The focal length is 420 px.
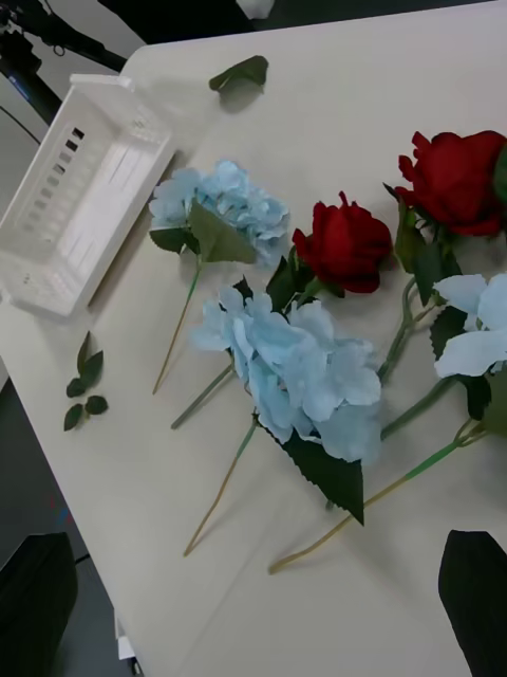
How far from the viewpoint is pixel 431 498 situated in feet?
0.96

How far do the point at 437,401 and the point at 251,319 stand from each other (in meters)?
0.15

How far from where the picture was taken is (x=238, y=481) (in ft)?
1.31

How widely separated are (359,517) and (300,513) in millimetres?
108

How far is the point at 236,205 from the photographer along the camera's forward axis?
44.6 cm

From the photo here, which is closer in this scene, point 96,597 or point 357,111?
point 357,111

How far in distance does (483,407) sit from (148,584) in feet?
1.24

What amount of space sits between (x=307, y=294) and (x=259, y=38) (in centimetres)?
45.5

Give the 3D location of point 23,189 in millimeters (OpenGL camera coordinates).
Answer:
(-413, 276, -757)

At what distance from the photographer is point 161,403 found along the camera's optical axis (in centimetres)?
50.3

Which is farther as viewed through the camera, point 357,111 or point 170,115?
point 170,115

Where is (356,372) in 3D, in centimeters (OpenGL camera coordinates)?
(7.4, -2.2, -28.3)

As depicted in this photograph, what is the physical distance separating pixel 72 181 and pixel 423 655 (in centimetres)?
86.0

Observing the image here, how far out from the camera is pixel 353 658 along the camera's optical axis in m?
0.29

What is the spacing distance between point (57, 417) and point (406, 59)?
657 millimetres

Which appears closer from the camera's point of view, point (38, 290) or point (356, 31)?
point (356, 31)

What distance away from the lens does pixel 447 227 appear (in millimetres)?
309

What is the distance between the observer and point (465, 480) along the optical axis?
0.931 ft

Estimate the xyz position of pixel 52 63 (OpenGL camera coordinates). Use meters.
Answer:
(-0.894, 1.260, -1.874)

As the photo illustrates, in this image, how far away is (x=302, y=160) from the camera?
0.47m

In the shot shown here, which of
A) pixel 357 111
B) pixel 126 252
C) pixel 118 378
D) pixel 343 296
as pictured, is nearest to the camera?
pixel 343 296

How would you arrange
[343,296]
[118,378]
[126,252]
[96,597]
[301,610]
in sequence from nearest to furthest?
[301,610] → [343,296] → [118,378] → [126,252] → [96,597]

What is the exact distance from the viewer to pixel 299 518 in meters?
0.35
